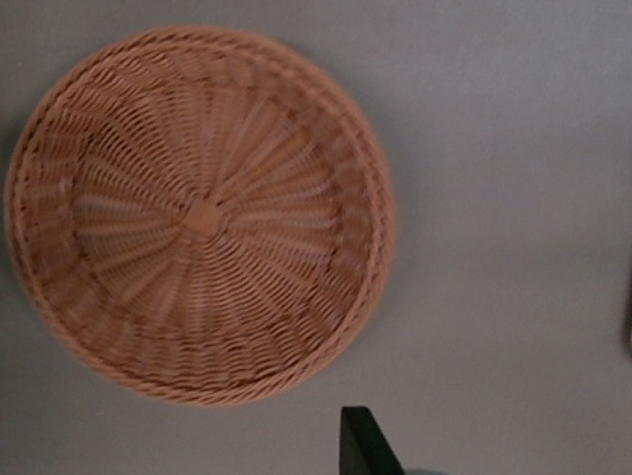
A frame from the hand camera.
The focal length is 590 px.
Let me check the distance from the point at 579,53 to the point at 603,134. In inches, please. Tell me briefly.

Around 2.7in, point to point.

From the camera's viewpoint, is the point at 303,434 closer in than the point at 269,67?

no

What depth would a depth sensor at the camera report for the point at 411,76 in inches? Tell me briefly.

18.4in.

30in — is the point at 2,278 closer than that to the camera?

yes

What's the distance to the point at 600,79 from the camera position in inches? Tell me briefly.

18.9in, roughly.

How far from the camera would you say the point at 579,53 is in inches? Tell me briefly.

Around 18.6in.

